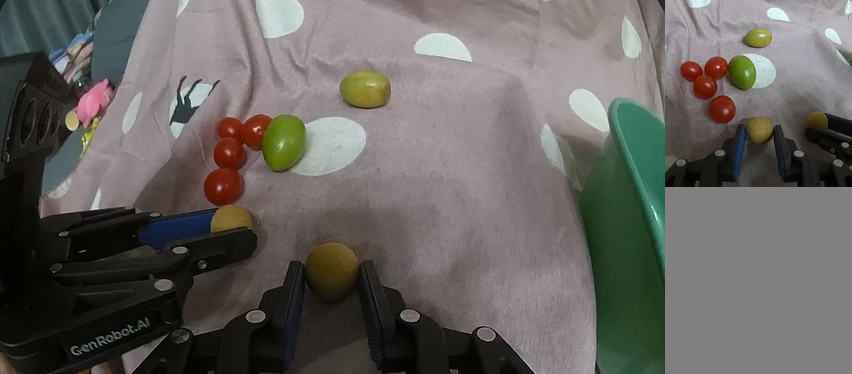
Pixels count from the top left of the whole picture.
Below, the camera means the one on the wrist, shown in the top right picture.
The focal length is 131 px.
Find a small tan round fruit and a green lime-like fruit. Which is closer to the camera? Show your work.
Small tan round fruit: pixel (759, 130), depth ~ 11.2 cm
Green lime-like fruit: pixel (742, 72), depth ~ 15.0 cm
Compare the depths: 11.2 < 15.0
Answer: small tan round fruit
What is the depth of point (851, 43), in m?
0.364
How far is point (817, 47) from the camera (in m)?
0.239
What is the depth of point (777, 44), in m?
0.238
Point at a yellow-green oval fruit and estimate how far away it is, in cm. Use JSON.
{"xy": [758, 37], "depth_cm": 20.4}
